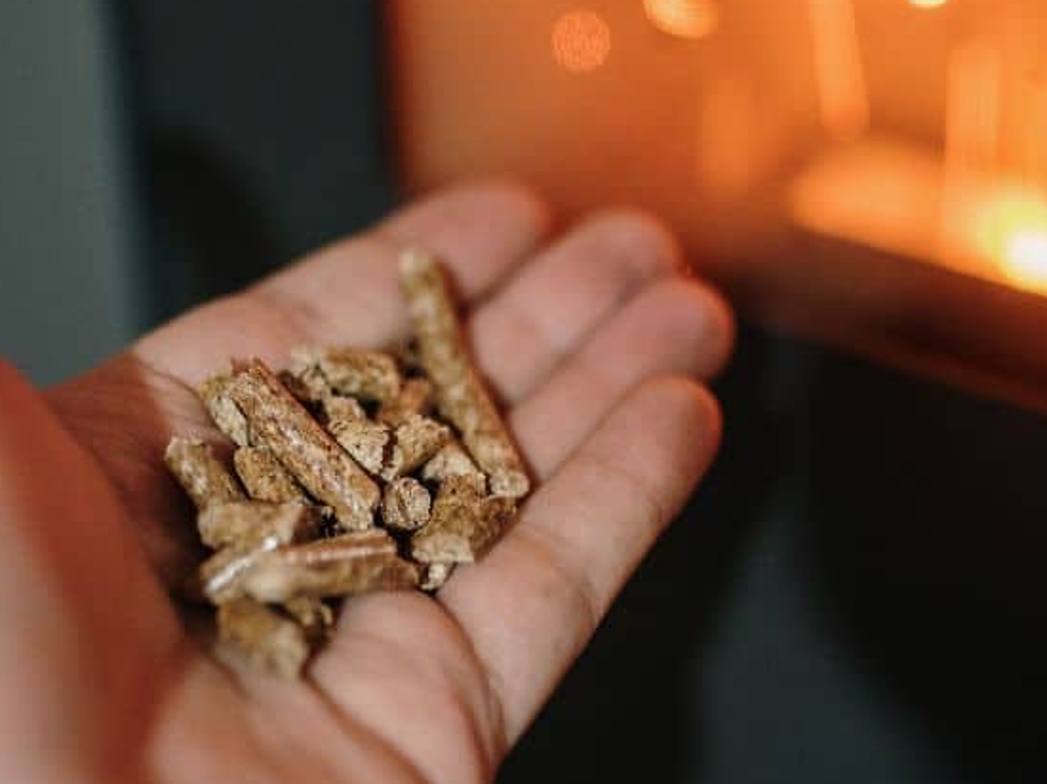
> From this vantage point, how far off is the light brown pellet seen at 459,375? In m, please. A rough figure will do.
It's about 0.30 m away.
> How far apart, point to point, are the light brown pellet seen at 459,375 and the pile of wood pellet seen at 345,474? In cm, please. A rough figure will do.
Estimated: 3 cm.
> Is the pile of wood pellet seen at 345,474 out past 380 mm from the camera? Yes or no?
No
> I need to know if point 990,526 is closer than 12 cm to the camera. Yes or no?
No
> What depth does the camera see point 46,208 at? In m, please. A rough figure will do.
0.33 m, roughly.
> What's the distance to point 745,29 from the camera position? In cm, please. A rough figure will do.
Depth: 29 cm.
